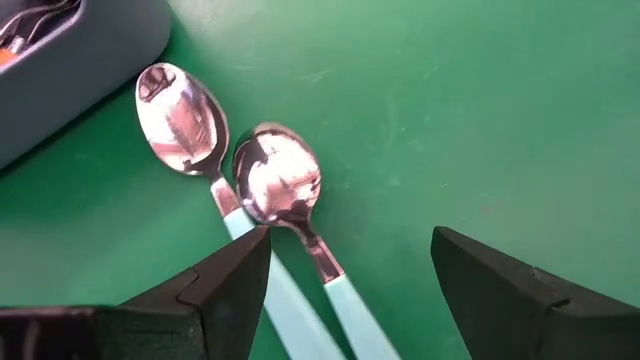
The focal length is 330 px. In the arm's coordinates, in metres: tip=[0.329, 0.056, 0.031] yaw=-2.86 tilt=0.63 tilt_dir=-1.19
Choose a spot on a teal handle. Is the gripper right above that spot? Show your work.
Teal handle: pixel (370, 341)
Spot straight below the gripper: (352, 248)
Error right in the image ~ 0.006 m
Error up in the image ~ -0.036 m
Image right, in the arm's axes = (cos(yaw), sin(yaw)) = (cos(-2.86), sin(-2.86)) = (-0.961, -0.278)
Image up, in the arm's axes = (-sin(yaw), cos(yaw)) = (0.278, -0.961)
Move = error right * image right + error up * image up = 0.006 * (-0.961, -0.278) + (-0.036) * (0.278, -0.961) = (-0.016, 0.033) m
New position = tip + move = (0.329, 0.056) + (-0.016, 0.033) = (0.313, 0.089) m
Distance to move = sqrt((-0.016)**2 + 0.033**2) = 0.037 m
Lined up (within 0.02 m)? 0.037 >= 0.02, so no
